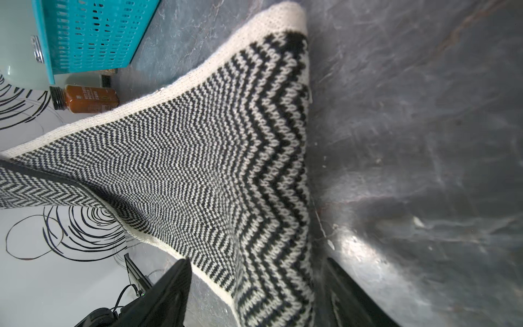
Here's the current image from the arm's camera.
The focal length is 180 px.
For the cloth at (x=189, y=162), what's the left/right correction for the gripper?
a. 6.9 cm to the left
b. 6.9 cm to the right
a.
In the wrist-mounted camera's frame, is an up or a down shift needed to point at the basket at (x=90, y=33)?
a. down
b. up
b.
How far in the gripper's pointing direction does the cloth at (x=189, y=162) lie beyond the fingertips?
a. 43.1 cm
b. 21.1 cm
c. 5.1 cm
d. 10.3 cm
d.
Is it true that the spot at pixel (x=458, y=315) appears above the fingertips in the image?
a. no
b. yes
a.
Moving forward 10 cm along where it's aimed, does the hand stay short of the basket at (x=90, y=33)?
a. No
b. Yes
b.
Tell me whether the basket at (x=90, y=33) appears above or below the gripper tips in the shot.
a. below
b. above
b.
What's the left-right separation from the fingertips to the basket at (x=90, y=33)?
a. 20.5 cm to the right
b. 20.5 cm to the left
b.
